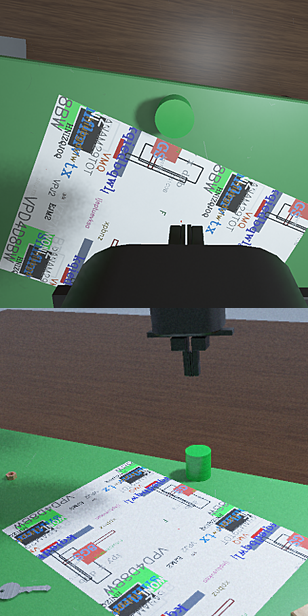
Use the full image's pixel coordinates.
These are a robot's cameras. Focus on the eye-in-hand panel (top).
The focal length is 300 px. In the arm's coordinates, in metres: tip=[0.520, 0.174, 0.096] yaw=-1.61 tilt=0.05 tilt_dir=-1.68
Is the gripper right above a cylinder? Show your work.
Cylinder: pixel (174, 116)
Where the gripper would land: (179, 148)
Error right in the image ≈ -0.006 m
Error up in the image ≈ 0.039 m
Image right, in the arm's axes = (cos(yaw), sin(yaw)) = (cos(-1.61), sin(-1.61)) = (-0.039, -0.999)
Image up, in the arm's axes = (-sin(yaw), cos(yaw)) = (0.999, -0.039)
Move = error right × image right + error up × image up = -0.006 × (-0.039, -0.999) + 0.039 × (0.999, -0.039) = (0.039, 0.004) m
Goal = tip + move = (0.520, 0.174) + (0.039, 0.004) = (0.559, 0.178) m
Distance to move = √(0.039² + 0.004²) = 0.039 m
Lined up (within 0.02 m)? 0.039 ≥ 0.02, so no
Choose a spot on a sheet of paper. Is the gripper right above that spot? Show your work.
Sheet of paper: pixel (134, 198)
Where the gripper would land: (179, 148)
Error right in the image ≈ -0.047 m
Error up in the image ≈ -0.056 m
Image right, in the arm's axes = (cos(yaw), sin(yaw)) = (cos(-1.61), sin(-1.61)) = (-0.039, -0.999)
Image up, in the arm's axes = (-sin(yaw), cos(yaw)) = (0.999, -0.039)
Move = error right × image right + error up × image up = -0.047 × (-0.039, -0.999) + (-0.056) × (0.999, -0.039) = (-0.054, 0.049) m
Goal = tip + move = (0.520, 0.174) + (-0.054, 0.049) = (0.466, 0.223) m
Distance to move = √((-0.054)² + 0.049²) = 0.073 m
Lined up (within 0.02 m)? 0.073 ≥ 0.02, so no
